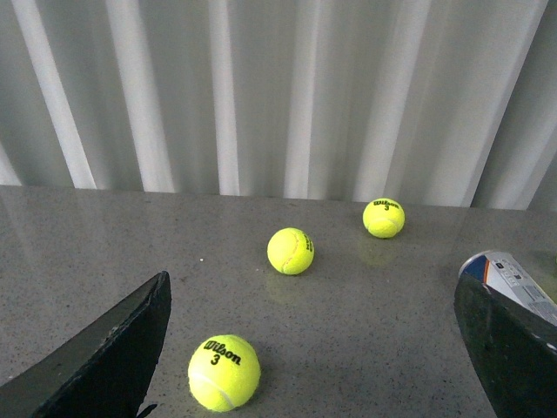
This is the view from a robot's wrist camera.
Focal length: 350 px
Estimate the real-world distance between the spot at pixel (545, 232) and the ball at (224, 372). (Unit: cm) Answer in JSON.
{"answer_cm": 66.8}

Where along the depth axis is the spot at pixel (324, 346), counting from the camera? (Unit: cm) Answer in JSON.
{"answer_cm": 40.5}

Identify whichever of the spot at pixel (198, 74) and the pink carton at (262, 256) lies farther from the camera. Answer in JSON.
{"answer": null}

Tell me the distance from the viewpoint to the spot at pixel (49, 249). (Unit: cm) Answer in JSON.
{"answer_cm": 52.4}

